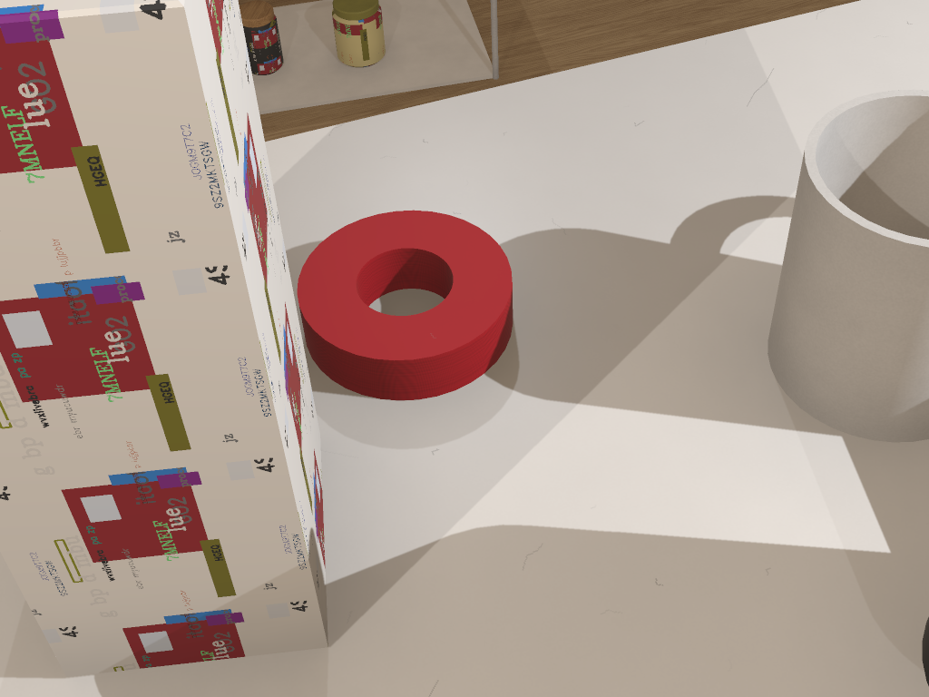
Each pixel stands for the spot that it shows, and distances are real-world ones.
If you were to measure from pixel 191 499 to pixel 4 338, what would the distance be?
0.064m

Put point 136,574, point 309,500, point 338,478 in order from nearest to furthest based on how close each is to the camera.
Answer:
point 136,574 → point 309,500 → point 338,478

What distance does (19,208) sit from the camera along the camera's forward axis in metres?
0.234

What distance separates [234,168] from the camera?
25.3 centimetres

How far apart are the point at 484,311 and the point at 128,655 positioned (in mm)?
150

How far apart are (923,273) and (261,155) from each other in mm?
176

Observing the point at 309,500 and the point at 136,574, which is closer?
the point at 136,574

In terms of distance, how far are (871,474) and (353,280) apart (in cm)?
17.3

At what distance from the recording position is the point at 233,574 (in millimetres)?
324

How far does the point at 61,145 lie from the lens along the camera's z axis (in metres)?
0.225

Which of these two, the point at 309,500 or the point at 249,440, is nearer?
the point at 249,440

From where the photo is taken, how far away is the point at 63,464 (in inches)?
11.27

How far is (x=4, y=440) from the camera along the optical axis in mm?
279

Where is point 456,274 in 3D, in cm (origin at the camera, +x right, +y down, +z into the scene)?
(-0.3, -2.4, 42.6)

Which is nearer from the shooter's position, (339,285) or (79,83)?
(79,83)

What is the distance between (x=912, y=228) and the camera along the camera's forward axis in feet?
1.370

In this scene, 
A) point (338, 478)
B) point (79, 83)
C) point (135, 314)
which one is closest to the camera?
point (79, 83)

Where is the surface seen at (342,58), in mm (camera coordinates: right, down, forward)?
(-201, -478, 2136)

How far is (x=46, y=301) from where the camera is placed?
0.823 feet

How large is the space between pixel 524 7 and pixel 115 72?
6.954ft

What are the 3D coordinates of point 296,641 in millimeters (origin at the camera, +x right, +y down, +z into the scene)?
(-45, 79, 349)

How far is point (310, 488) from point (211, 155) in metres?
0.140

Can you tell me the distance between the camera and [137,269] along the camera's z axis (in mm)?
247
